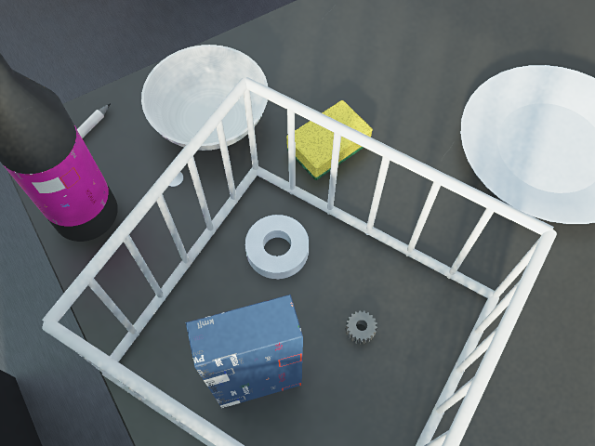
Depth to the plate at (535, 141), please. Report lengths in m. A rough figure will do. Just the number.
0.75
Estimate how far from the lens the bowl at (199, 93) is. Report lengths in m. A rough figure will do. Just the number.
0.79
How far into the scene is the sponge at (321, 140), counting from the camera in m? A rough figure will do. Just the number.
0.72
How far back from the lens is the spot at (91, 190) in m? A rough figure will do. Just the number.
0.63
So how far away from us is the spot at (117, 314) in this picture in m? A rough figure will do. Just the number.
0.58
